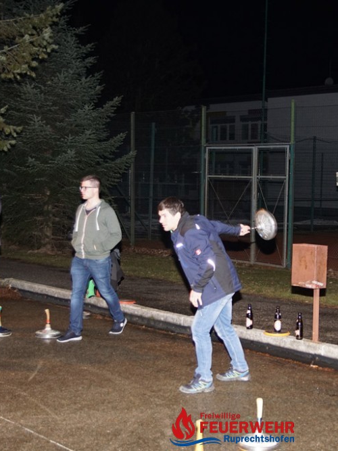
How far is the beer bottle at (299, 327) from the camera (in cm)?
730.1
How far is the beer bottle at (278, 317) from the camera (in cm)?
752.1
